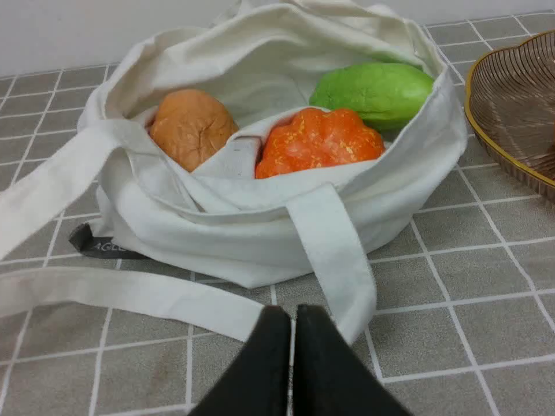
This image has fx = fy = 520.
- Which is the far one, the surface at (111,314) or the surface at (414,387)? Use a full sentence.
- Of the surface at (111,314) and the surface at (414,387), the one with the larger depth is the surface at (111,314).
- i need the depth for the surface at (380,329)
A rough figure will do. Use a full sentence.
- Measured from the camera, the surface at (380,329) is 28 cm away.
- Do you think the surface at (435,72) or the surface at (52,165) is closer to the camera? Use a full sentence.
- Of the surface at (435,72) and the surface at (52,165), the camera is closer to the surface at (52,165).
